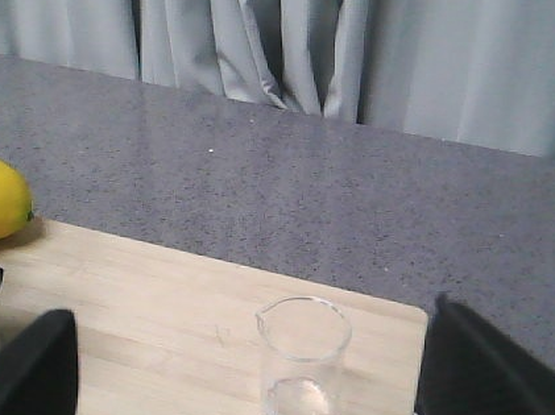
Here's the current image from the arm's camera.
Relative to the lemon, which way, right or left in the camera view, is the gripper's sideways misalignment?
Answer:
Right
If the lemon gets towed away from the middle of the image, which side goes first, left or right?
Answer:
Left
